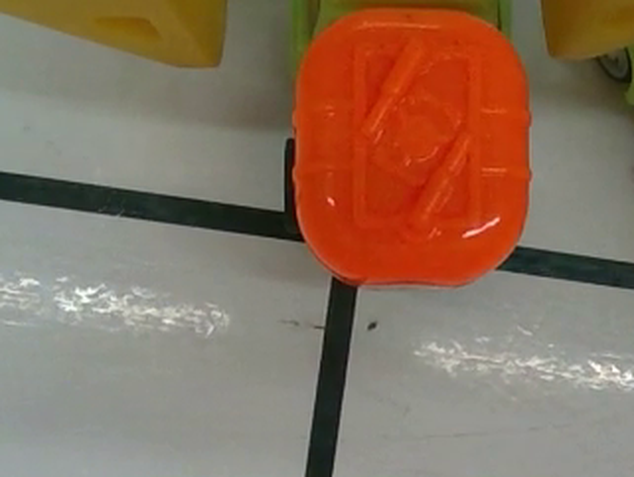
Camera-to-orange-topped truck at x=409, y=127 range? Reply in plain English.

The depth of the orange-topped truck at x=409, y=127 is 79 mm.

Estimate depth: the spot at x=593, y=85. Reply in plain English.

The distance from the camera to the spot at x=593, y=85 comes out to 117 mm.

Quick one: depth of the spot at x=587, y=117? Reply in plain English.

The distance from the camera to the spot at x=587, y=117 comes out to 116 mm.

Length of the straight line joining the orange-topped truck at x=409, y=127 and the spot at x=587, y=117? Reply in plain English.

Measured in 3D, the distance from the orange-topped truck at x=409, y=127 to the spot at x=587, y=117 is 49 mm.

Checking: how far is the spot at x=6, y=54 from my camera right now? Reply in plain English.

Seen from the camera, the spot at x=6, y=54 lies at a depth of 119 mm.

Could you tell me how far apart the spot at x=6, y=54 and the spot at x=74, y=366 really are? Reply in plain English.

Measured point to point, the spot at x=6, y=54 and the spot at x=74, y=366 are 46 mm apart.

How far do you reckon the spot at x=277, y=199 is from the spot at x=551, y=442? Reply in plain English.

The 3D distance between the spot at x=277, y=199 and the spot at x=551, y=442 comes to 54 mm.

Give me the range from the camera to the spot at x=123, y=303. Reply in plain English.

Seen from the camera, the spot at x=123, y=303 lies at a depth of 115 mm.

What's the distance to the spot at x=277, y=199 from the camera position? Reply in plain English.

From the viewpoint of this photo, the spot at x=277, y=199 is 116 mm away.

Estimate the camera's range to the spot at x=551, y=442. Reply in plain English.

The camera sees the spot at x=551, y=442 at a depth of 111 mm.

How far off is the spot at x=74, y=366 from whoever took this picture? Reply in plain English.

Looking through the camera, the spot at x=74, y=366 is about 114 mm away.

